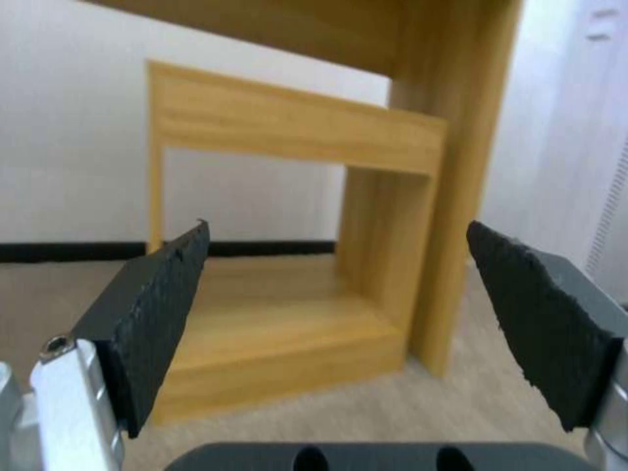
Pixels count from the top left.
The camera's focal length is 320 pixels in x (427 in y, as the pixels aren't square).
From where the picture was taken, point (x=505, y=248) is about 0.10 m away.
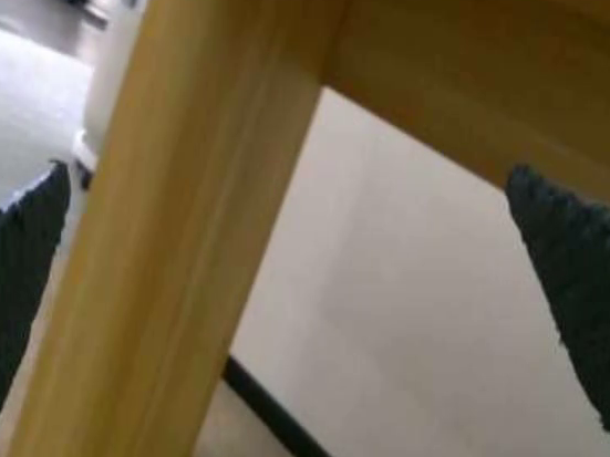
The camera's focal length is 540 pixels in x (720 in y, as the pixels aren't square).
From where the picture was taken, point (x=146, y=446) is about 0.82 m away.
